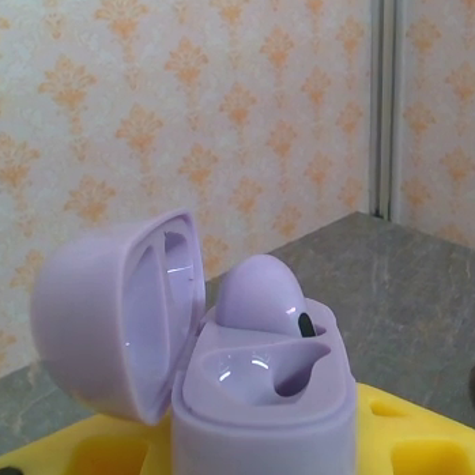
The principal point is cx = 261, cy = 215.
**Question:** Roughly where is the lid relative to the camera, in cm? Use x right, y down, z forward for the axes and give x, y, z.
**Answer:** [-1.5, 1.0, 5.4]

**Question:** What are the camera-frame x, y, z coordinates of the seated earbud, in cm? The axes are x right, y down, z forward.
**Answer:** [0.0, 1.1, 7.5]

